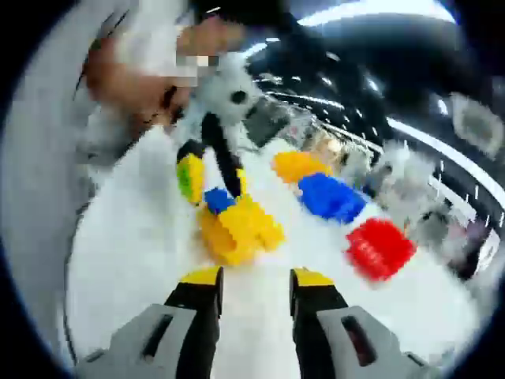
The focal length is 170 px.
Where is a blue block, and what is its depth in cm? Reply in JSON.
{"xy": [216, 197], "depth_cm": 20.0}
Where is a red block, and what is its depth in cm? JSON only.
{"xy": [379, 250], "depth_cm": 26.8}
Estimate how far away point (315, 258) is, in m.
0.235
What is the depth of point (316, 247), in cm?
26.5
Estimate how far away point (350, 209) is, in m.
0.346
